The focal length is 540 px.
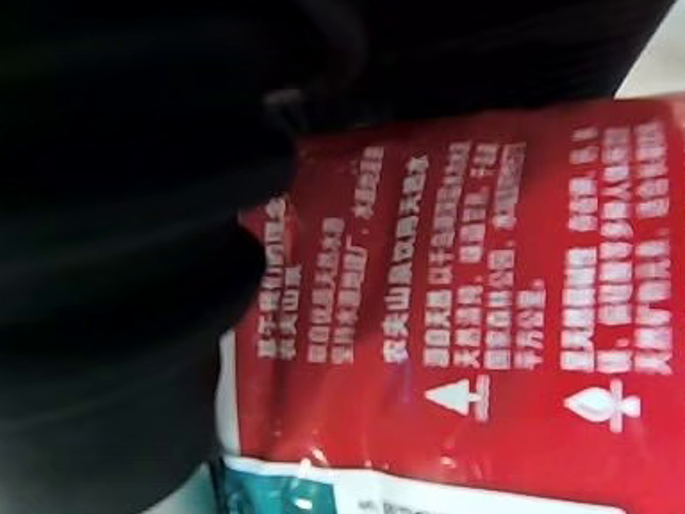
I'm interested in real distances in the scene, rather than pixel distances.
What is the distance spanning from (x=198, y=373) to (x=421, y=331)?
2.6 centimetres

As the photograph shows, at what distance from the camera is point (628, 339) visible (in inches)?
2.03

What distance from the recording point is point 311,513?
0.212 ft

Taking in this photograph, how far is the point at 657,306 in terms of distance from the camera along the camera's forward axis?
51 mm

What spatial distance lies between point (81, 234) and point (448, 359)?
3.8 cm

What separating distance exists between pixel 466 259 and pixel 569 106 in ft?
0.081

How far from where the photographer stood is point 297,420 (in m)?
0.066

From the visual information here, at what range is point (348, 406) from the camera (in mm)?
62

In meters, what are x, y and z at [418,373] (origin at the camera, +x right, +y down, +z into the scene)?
(0.009, 0.013, 0.060)

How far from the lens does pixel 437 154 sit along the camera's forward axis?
67mm

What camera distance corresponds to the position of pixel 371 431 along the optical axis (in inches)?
2.37

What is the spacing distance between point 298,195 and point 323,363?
0.072 ft

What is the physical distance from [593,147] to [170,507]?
65mm

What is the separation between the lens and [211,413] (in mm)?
65

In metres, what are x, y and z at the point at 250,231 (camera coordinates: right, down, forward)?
(-0.011, -0.003, 0.065)

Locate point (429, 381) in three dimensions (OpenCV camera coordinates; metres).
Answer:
(0.010, 0.014, 0.059)

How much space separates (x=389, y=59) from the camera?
0.228ft
